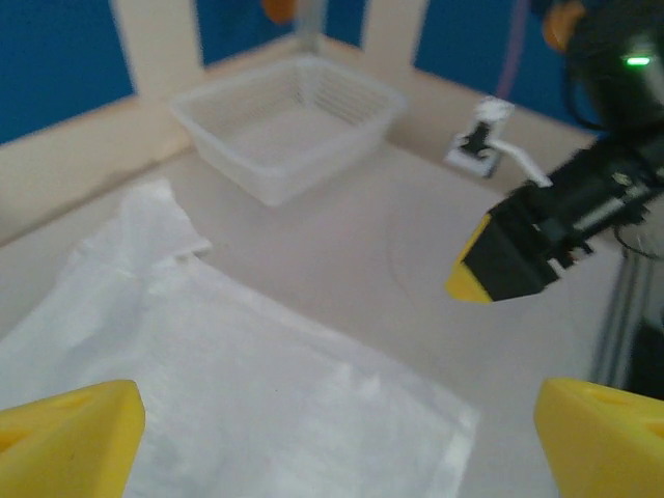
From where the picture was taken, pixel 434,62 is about 73.5 cm away.
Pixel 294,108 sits 84.6 cm from the camera.
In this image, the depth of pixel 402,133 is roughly 85.2 cm.
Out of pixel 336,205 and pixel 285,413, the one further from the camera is pixel 336,205.
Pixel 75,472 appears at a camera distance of 7.2 cm.
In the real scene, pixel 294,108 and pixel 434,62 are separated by 29.0 cm, point to point.
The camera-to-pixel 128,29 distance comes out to 54.5 cm.
